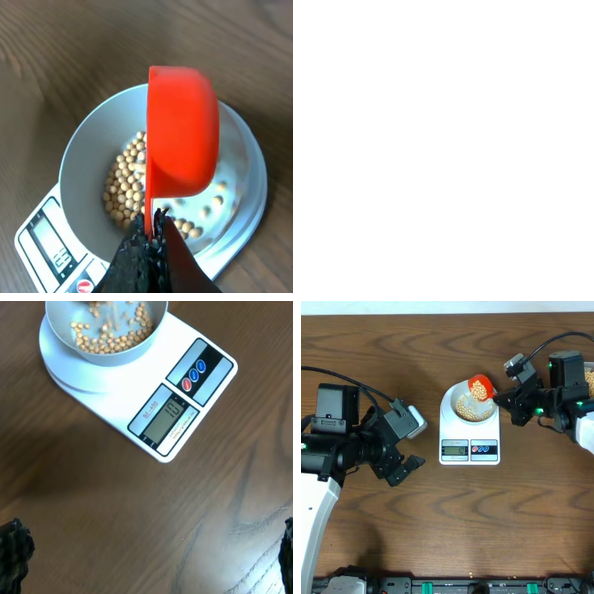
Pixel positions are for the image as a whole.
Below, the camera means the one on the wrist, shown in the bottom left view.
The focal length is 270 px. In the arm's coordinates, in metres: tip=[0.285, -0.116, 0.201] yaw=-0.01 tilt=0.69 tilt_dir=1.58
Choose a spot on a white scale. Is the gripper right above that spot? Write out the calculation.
White scale: at (127, 395)
Where the gripper would land: (159, 518)
Offset right in the picture: about -0.037 m
Offset up in the picture: about 0.134 m
Picture right, in the arm's axes = (cos(yaw), sin(yaw)) = (cos(-0.01), sin(-0.01)) = (1.000, -0.010)
Picture up, in the arm's axes = (-sin(yaw), cos(yaw)) = (0.010, 1.000)
Move = offset right * picture right + offset up * picture up = -0.037 * (1.000, -0.010) + 0.134 * (0.010, 1.000) = (-0.036, 0.134) m
Goal = tip + move = (0.285, -0.116) + (-0.036, 0.134) = (0.249, 0.018) m
Distance to move = sqrt((-0.036)^2 + 0.134^2) = 0.139 m
Lined up (within 0.02 m)? 0.139 >= 0.02, so no
